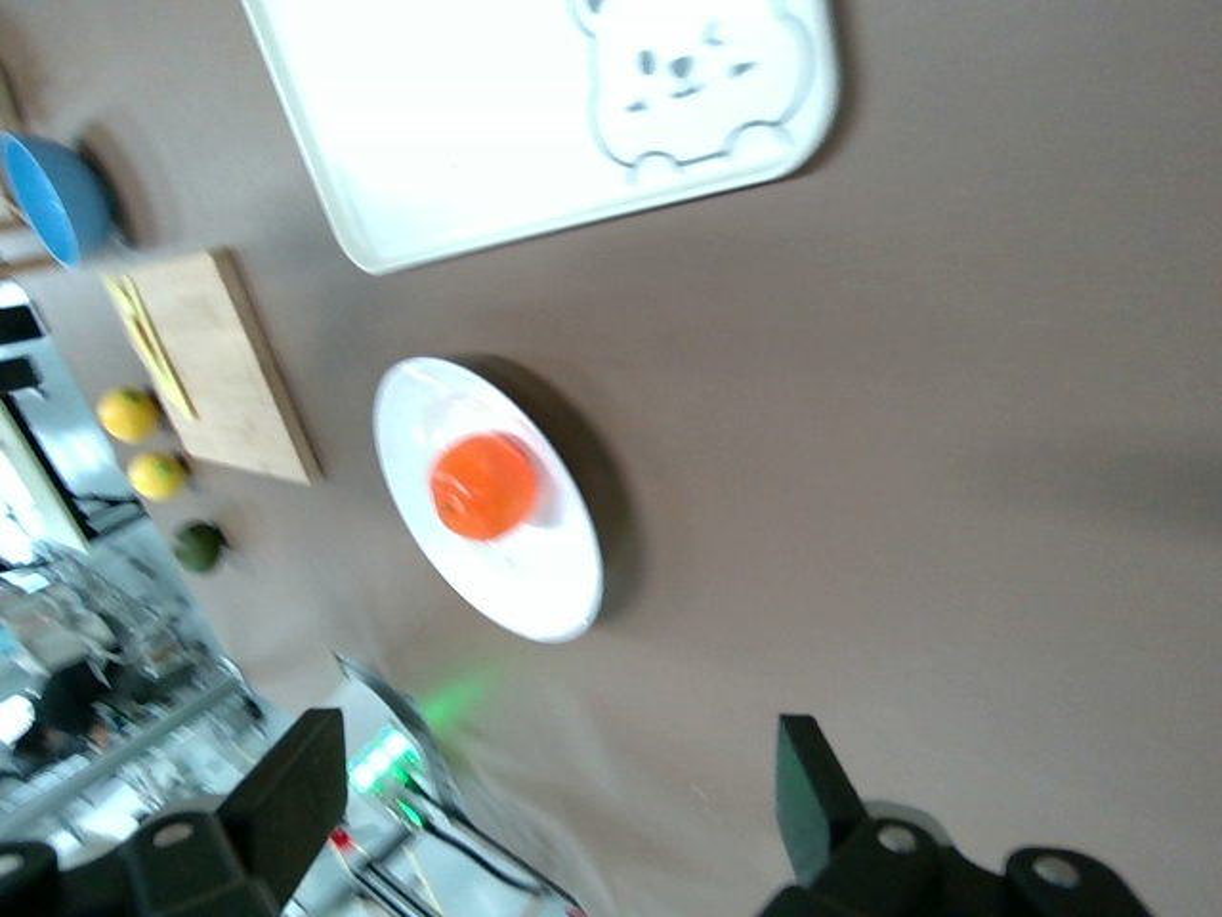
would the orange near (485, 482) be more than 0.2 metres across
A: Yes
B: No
B: No
